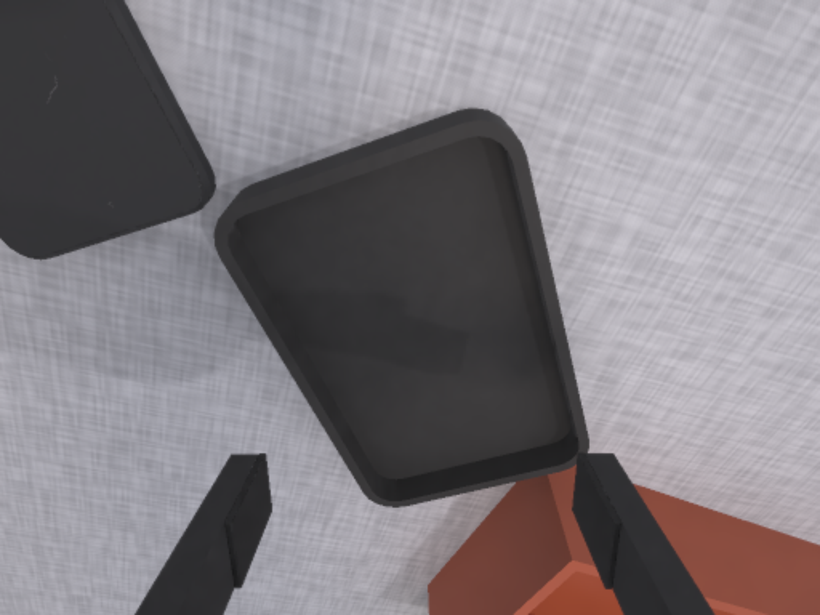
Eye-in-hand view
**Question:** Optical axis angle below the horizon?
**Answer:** 57 degrees

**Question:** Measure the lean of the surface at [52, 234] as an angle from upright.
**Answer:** 90 degrees

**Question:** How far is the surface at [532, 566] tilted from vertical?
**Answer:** 0 degrees

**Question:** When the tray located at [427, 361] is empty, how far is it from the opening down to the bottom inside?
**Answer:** 1.1 cm

